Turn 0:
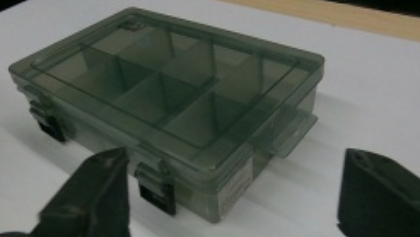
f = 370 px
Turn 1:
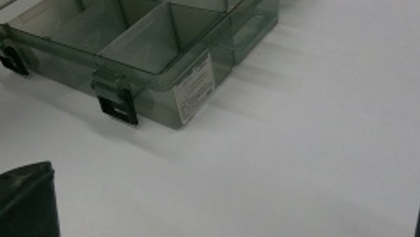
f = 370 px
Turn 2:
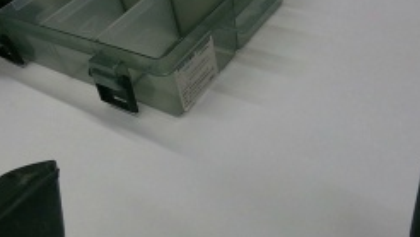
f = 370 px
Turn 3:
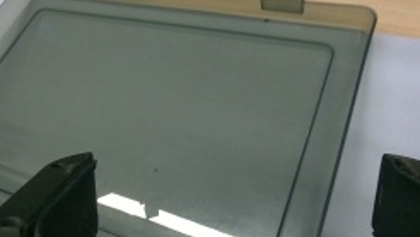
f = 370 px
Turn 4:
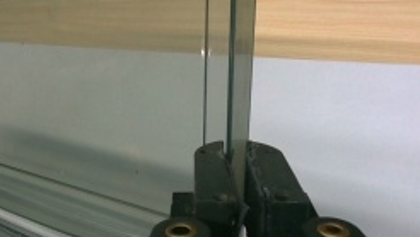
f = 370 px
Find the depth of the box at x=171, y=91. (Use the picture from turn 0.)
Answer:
277 millimeters
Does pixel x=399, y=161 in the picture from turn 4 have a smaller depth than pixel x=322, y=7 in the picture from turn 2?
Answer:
Yes
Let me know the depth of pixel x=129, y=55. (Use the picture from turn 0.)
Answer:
313 millimeters
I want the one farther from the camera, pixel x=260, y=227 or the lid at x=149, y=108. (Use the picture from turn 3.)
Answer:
The lid at x=149, y=108
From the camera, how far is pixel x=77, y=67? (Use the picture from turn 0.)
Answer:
324 millimeters
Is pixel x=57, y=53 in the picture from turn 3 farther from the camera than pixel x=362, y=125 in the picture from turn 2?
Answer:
Yes
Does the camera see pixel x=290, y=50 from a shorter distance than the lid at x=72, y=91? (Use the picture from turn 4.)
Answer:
No
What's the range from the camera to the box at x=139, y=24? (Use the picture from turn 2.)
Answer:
225 millimeters
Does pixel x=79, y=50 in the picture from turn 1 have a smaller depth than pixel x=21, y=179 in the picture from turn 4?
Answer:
No
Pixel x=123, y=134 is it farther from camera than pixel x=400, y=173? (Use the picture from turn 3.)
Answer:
Yes
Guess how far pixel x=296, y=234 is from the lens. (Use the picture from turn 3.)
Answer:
142 millimeters
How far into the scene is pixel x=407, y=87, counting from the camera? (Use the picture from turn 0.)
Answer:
301 millimeters
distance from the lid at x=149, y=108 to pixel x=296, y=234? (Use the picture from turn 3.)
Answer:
90 millimeters
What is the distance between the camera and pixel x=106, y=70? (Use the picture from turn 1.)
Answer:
208 millimeters
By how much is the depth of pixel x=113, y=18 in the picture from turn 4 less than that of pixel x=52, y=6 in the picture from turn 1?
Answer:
156 millimeters
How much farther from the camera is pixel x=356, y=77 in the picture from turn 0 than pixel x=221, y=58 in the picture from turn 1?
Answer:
90 millimeters
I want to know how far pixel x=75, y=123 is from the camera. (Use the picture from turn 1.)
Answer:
236 millimeters
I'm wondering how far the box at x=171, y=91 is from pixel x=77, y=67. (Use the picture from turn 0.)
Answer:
101 millimeters
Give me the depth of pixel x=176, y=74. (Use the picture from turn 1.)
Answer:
195 millimeters
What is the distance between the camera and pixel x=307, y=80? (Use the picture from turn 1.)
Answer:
231 millimeters
